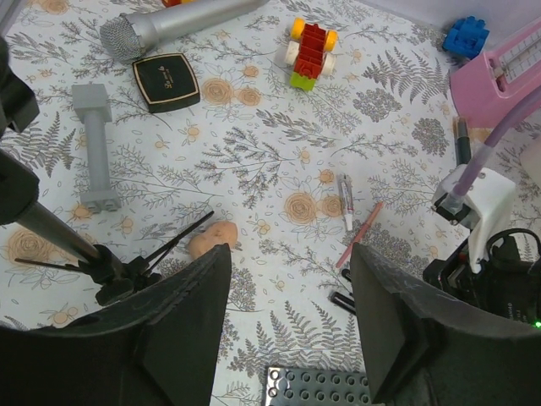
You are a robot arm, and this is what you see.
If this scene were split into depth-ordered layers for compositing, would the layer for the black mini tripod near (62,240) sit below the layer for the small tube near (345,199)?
no
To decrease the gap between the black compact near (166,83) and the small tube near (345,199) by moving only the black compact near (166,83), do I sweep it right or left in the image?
right
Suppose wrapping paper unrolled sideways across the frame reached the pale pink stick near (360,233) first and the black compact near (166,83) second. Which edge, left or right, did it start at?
right
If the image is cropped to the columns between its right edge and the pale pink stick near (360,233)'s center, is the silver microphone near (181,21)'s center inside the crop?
no
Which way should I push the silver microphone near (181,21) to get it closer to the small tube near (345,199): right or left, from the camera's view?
right
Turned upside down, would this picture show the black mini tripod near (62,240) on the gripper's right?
yes
